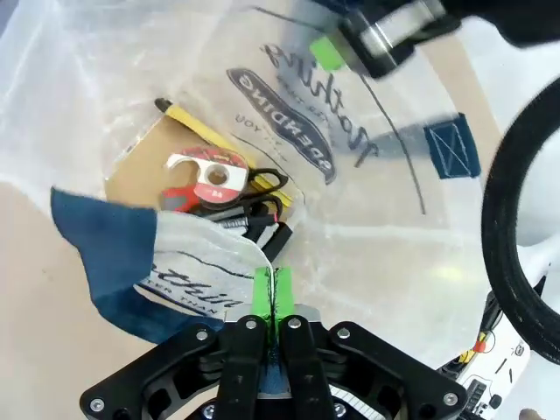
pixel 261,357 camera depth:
93 mm
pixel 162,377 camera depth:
88 mm
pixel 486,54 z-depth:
613 mm
